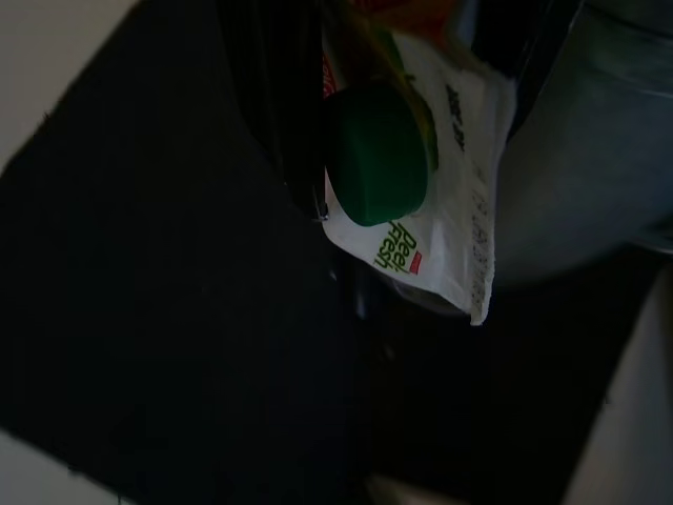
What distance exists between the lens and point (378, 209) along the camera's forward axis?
82mm

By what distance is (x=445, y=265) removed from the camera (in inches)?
4.08

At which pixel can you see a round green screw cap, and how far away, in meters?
[378,153], 0.075 meters

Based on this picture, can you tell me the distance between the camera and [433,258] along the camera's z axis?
10.6 cm

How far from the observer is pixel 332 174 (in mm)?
86

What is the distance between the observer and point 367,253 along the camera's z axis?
4.98 inches

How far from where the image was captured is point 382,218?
0.282 ft

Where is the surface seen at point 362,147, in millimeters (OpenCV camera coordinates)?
(4, -19, 75)

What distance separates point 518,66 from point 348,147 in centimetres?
3.1

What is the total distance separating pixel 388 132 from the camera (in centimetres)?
7.5

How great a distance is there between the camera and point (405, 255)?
0.116 metres

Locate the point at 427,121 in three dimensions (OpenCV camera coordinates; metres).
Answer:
(0.016, -0.024, 0.073)
